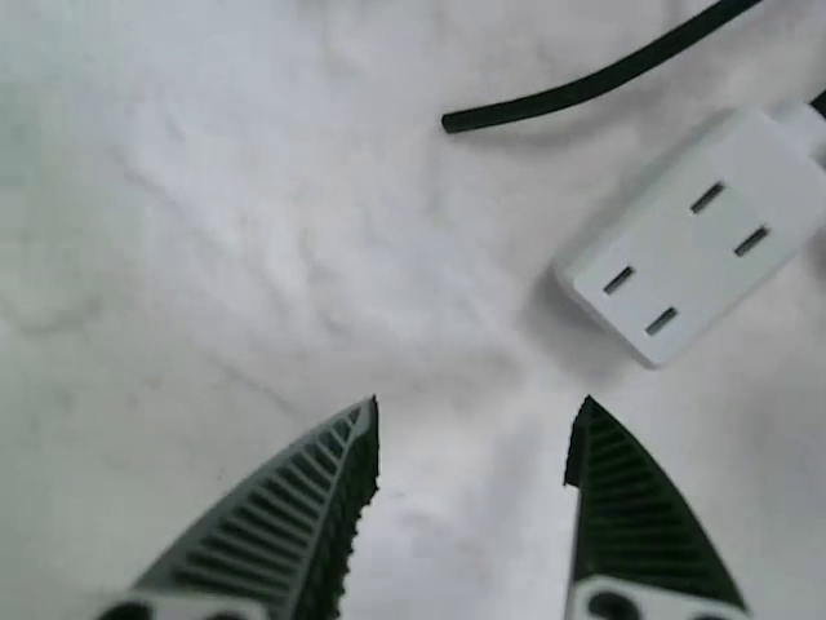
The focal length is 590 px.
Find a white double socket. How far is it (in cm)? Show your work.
Pixel: (697, 252)
Opposite edges: (657, 160), (760, 283)
Apparent size = √((760 − 657)² + (283 − 160)²) = 160 px
Real size ≈ 3.3 cm
Depth = focal length × real size ÷ apparent size = 590 × 3.3 ÷ 160 = 12.2 cm
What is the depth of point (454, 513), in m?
0.148
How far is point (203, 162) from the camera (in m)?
0.130
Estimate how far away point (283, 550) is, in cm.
8.2
